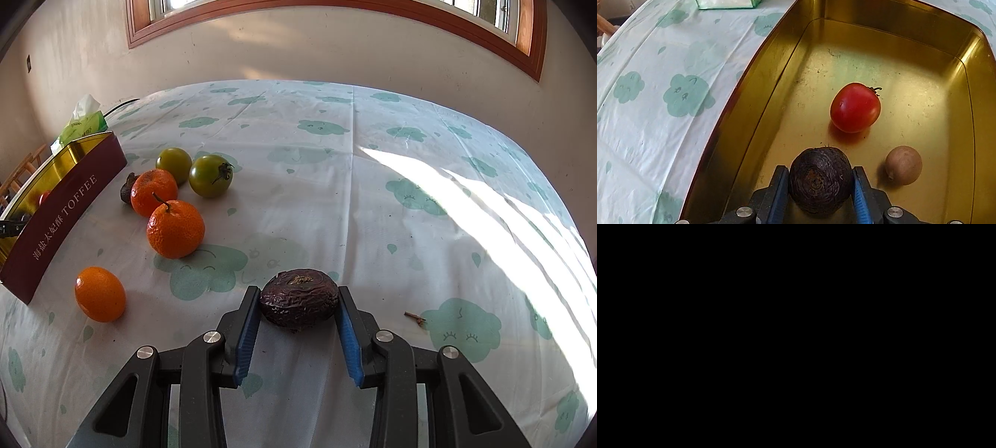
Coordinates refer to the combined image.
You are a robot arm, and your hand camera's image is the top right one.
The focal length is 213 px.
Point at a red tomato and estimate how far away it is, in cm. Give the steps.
Location: (855, 107)
Opposite edges: (850, 133), (861, 83)
Size in the image = sqrt((861 - 850)^2 + (133 - 83)^2) = 51 px
Actual size: about 3.3 cm
Distance = focal length * actual size / size in the image = 213 * 3.3 / 51 = 13.8 cm
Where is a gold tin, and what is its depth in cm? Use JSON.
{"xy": [990, 76], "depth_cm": 13.0}
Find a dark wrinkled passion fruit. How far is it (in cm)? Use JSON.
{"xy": [820, 180], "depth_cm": 10.8}
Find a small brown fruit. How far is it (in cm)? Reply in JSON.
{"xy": [903, 165], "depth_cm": 11.8}
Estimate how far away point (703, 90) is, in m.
0.169
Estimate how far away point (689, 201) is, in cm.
8.1
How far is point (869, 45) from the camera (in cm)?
19.3
